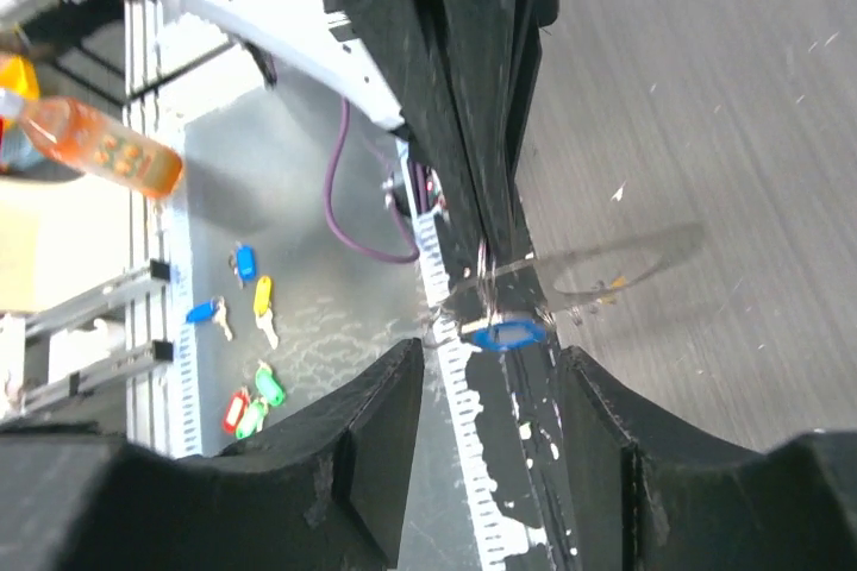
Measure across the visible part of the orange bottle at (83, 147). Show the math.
Physical span ~ 7.6 cm
Opposite edges: (75, 169), (99, 112)
Span in pixels = sqrt((99 - 75)**2 + (169 - 112)**2) = 62 px
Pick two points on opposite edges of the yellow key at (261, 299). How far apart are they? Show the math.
Physical span ~ 4.9 cm
Opposite edges: (261, 316), (263, 276)
Span in pixels = sqrt((263 - 261)**2 + (316 - 276)**2) = 40 px
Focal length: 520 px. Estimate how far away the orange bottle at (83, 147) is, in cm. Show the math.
Distance from the camera = focal length * physical span / span in pixels = 520 * 7.6 / 62 = 63.7 cm
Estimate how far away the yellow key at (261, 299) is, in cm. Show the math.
Distance from the camera = focal length * physical span / span in pixels = 520 * 4.9 / 40 = 63.7 cm
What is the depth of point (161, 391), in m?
0.668
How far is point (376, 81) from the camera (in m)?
0.424
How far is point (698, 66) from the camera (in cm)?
52.3
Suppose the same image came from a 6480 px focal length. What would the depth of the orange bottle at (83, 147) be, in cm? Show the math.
Distance from the camera = focal length * physical span / span in pixels = 6480 * 7.6 / 62 = 794.3 cm
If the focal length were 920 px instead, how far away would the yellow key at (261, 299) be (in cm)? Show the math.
Distance from the camera = focal length * physical span / span in pixels = 920 * 4.9 / 40 = 112.7 cm
